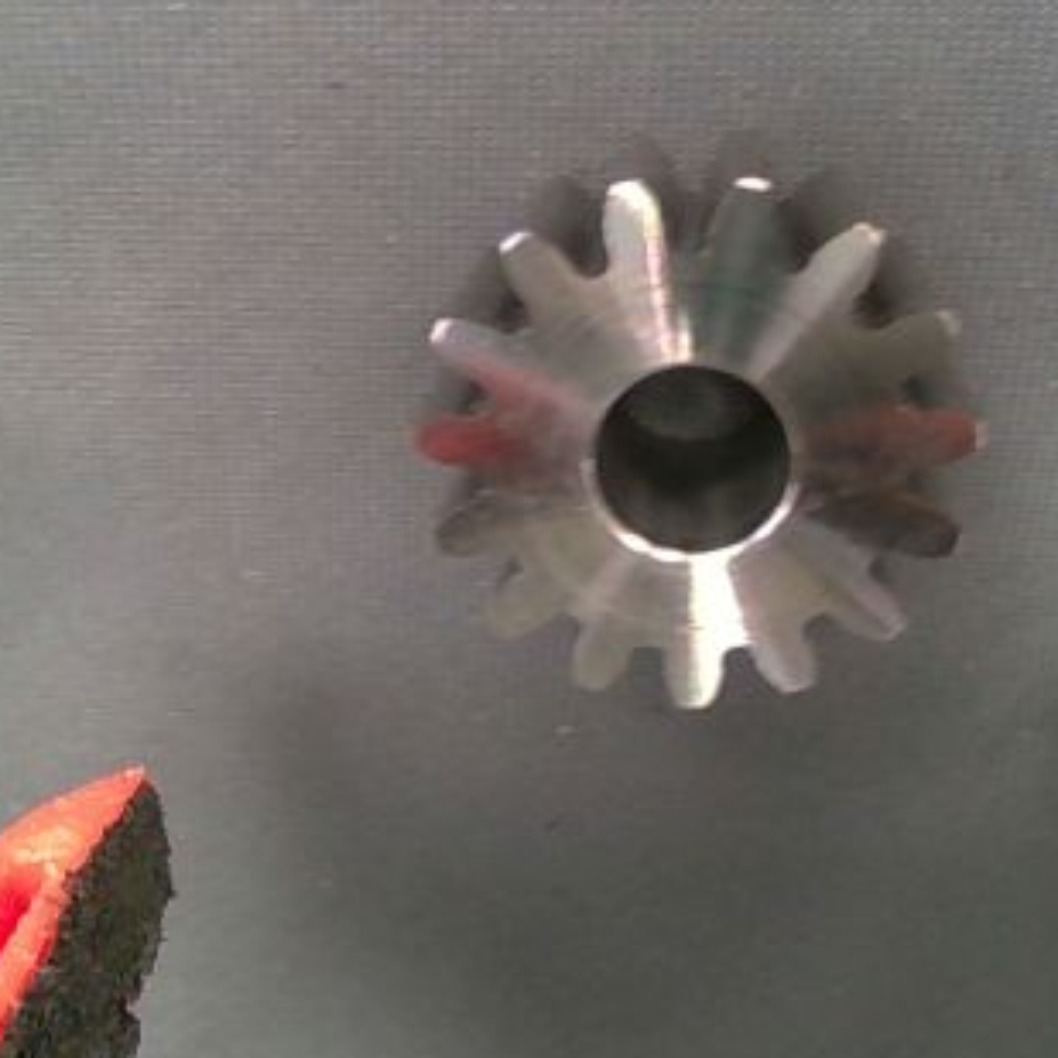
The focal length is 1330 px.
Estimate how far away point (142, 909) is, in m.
0.09
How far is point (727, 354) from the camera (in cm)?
9.5
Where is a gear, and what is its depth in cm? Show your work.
Pixel: (696, 453)
Endpoints: (644, 183), (747, 647)
Apparent size = √((747 - 644)² + (647 - 183)²) = 475 px
Actual size ≈ 3.7 cm
Depth = focal length × actual size / apparent size = 1330 × 3.7 / 475 = 10.4 cm
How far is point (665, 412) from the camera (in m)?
0.11
